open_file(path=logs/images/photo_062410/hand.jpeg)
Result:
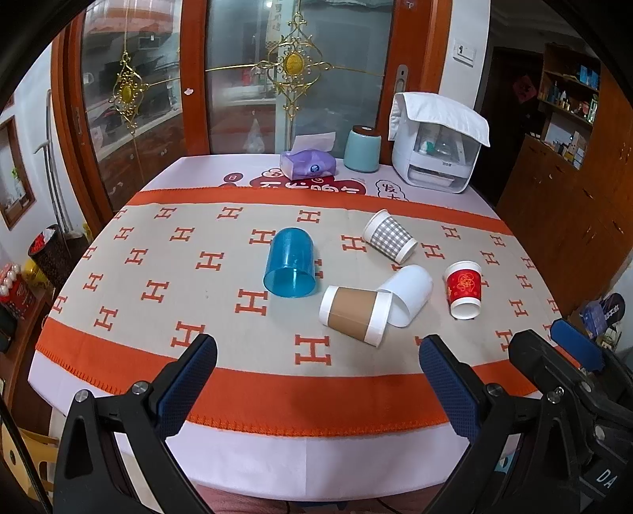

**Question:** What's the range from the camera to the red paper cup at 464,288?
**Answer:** Somewhere near 33.2 centimeters.

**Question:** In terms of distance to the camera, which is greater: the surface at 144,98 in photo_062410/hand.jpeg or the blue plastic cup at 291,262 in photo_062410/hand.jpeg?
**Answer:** Probably the surface at 144,98 in photo_062410/hand.jpeg.

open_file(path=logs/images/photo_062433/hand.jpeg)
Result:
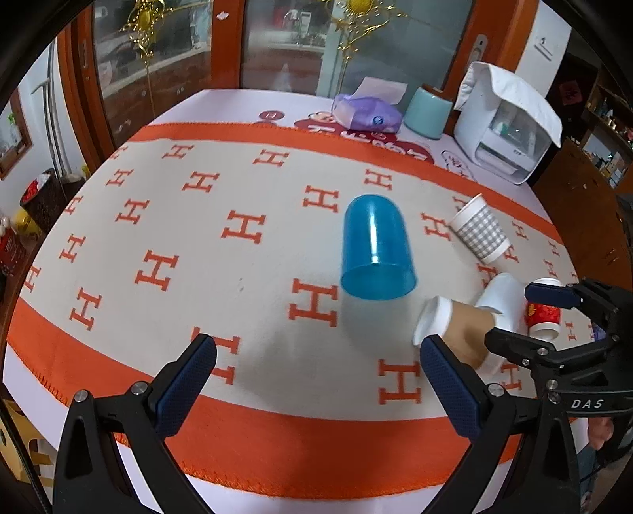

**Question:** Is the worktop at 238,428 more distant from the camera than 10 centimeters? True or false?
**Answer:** true

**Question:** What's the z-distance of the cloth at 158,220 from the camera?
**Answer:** Close to 25.8 centimeters.

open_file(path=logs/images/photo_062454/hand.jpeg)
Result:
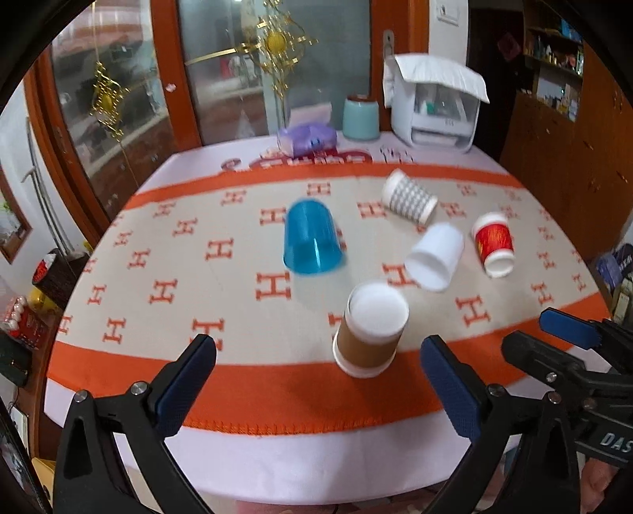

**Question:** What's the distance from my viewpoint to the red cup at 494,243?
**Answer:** Maybe 28.6 centimeters.

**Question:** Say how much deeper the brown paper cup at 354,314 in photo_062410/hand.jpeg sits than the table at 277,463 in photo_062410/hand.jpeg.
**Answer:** Something like 8.6 centimeters.

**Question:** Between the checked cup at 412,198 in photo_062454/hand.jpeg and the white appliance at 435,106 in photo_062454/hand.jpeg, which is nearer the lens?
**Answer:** The checked cup.

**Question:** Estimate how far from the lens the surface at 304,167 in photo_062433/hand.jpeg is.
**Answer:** Roughly 35.1 centimeters from the viewpoint.

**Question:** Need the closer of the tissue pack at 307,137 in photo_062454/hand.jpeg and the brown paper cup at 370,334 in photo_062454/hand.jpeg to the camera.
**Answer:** The brown paper cup is closest.

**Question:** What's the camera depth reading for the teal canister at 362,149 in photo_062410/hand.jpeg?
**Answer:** About 65.9 centimeters from the camera.

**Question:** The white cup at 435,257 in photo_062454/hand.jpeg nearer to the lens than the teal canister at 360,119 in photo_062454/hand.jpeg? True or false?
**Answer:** true

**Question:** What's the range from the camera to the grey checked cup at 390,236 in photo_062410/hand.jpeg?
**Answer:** About 40.6 centimeters from the camera.

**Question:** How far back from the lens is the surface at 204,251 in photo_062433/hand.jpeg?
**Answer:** Roughly 24.6 centimeters.

